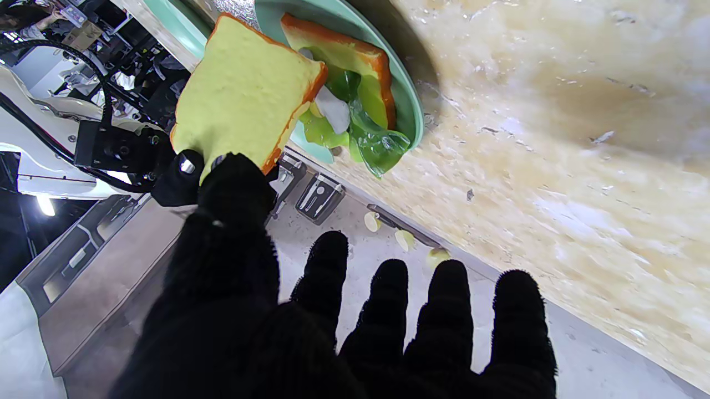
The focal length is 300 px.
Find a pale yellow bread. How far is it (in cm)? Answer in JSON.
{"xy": [255, 83], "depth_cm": 21.9}
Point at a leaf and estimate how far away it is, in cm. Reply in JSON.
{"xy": [383, 144], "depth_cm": 28.0}
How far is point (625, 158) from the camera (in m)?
0.164
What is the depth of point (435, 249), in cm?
58.6
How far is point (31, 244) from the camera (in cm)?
261.9
